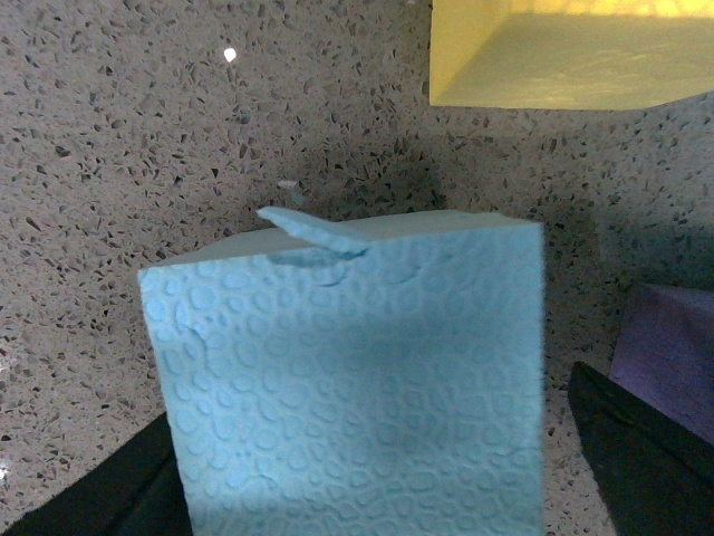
Do we move right or left to line up with the yellow cube? Answer: right
Up or down, going by the wrist camera, to point the end effector at the yellow cube? Answer: up
